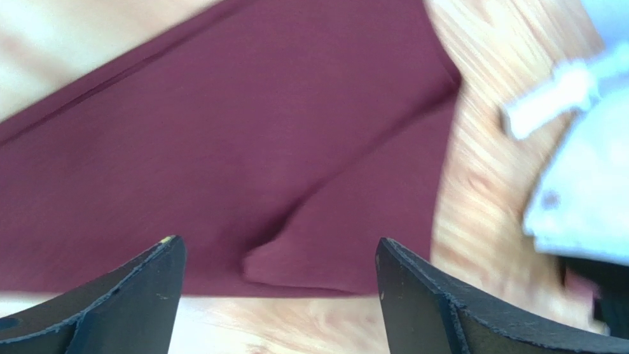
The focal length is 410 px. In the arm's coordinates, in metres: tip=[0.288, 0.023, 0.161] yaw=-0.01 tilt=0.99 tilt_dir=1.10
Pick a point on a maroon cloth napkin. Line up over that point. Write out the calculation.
Maroon cloth napkin: at (248, 140)
Going straight down, the gripper lands at: (155, 216)
Gap right in the image ≈ 0.068 m
Gap up in the image ≈ 0.054 m
Image right, in the arm's axes = (cos(yaw), sin(yaw)) = (cos(-0.01), sin(-0.01)) = (1.000, -0.010)
Image up, in the arm's axes = (-sin(yaw), cos(yaw)) = (0.010, 1.000)
Move = gap right × image right + gap up × image up = 0.068 × (1.000, -0.010) + 0.054 × (0.010, 1.000) = (0.069, 0.053) m
Target = tip + move = (0.288, 0.023) + (0.069, 0.053) = (0.357, 0.076) m
Length of the move = √(0.069² + 0.053²) = 0.087 m
Already lined up (within 0.02 m)? 0.087 ≥ 0.02, so no
